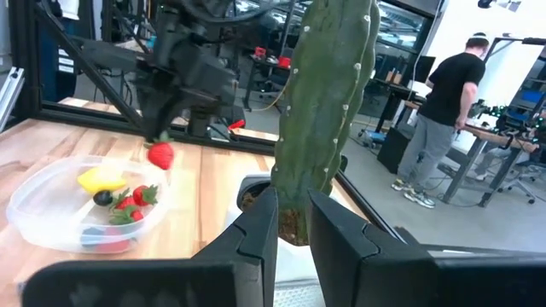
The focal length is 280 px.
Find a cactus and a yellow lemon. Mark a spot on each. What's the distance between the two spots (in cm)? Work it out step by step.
Cactus: at (328, 94), depth ≈ 19.9 cm
Yellow lemon: at (101, 178), depth ≈ 41.4 cm
Gap in the image plane ≈ 30.8 cm
Depth gap = 41.4 - 19.9 = 21.5 cm
Straight-line distance = √(gap in the image plane² + depth gap²) = √(30.8² + 21.5²) = 37.6 cm
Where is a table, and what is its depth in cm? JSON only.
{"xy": [492, 136], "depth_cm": 272.5}
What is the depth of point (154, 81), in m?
0.32
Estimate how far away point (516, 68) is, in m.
3.61
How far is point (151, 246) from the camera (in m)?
0.37
